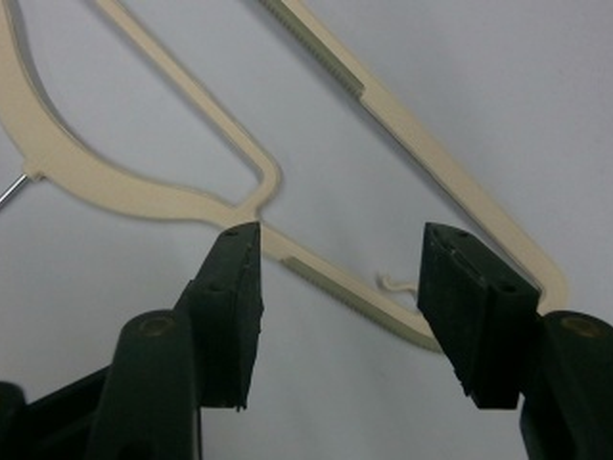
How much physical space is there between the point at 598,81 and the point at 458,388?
162 millimetres

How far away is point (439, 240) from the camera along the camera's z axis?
91 millimetres

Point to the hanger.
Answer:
(351, 307)

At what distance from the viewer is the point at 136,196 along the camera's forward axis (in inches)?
6.96

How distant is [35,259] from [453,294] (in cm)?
17.0

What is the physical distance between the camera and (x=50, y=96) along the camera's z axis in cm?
17.7

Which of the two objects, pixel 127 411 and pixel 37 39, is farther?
pixel 37 39

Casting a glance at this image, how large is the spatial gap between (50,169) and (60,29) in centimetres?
6.1

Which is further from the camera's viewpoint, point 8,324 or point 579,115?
point 579,115

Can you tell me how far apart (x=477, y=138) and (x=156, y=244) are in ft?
0.50

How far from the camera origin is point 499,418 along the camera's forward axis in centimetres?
19.0

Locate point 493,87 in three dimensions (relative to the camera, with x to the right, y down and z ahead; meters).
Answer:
(0.088, -0.067, 0.196)

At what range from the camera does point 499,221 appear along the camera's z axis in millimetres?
192

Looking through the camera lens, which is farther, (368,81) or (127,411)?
(368,81)

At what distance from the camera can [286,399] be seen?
18.2cm

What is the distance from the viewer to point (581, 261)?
0.20m

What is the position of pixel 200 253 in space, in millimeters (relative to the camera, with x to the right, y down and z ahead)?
(-46, 10, 180)

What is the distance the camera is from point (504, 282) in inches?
2.87
